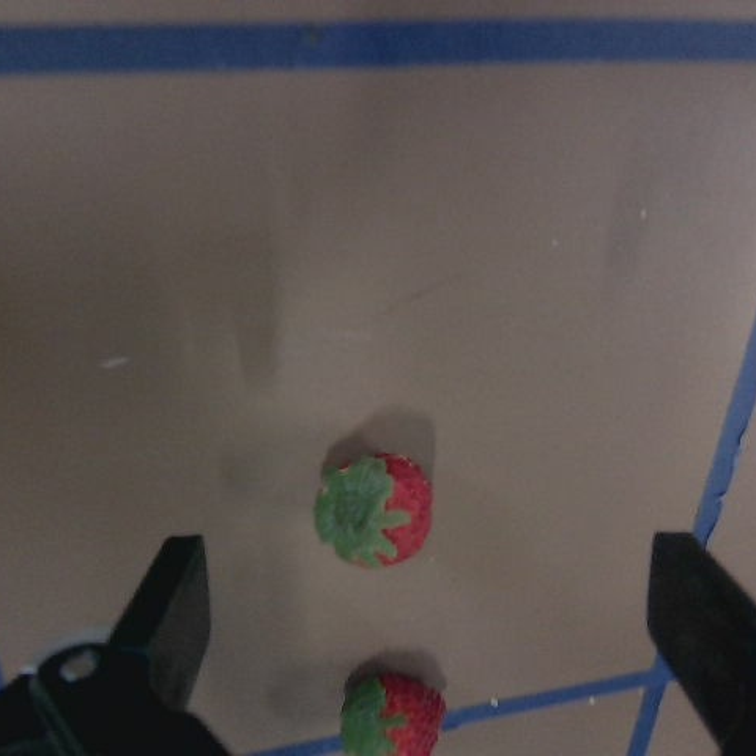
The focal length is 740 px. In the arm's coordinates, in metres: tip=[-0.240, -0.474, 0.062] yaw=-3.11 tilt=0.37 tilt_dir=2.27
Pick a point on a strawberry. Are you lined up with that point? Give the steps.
Strawberry: at (372, 507)
Spot straight below the gripper: (390, 468)
Gap right in the image ≈ -0.005 m
Gap up in the image ≈ -0.007 m
Image right, in the arm's axes = (cos(yaw), sin(yaw)) = (cos(-3.11), sin(-3.11)) = (-1.000, -0.032)
Image up, in the arm's axes = (-sin(yaw), cos(yaw)) = (0.032, -1.000)
Move = gap right · image right + gap up · image up = -0.005 · (-1.000, -0.032) + (-0.007) · (0.032, -1.000) = (0.005, 0.007) m
New position = tip + move = (-0.240, -0.474) + (0.005, 0.007) = (-0.235, -0.467) m
Distance to move = √(0.005² + 0.007²) = 0.009 m
Lined up (within 0.02 m)? 0.009 < 0.02, so yes
